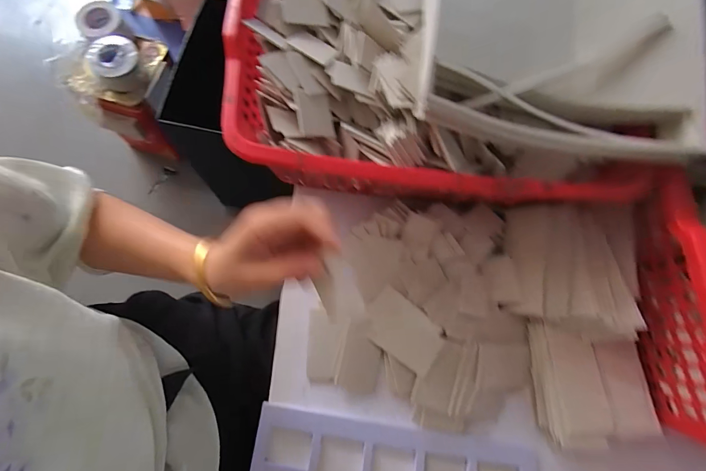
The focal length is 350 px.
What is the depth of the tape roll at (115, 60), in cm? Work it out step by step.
Opposite edges: (85, 57), (138, 57)
Actual size ≈ 15.4 cm
Size in pixels = 138 − 85 = 53 px
Distance from the camera = focal length × actual size ÷ size in pixels = 350 × 15.4 ÷ 53 = 101.7 cm
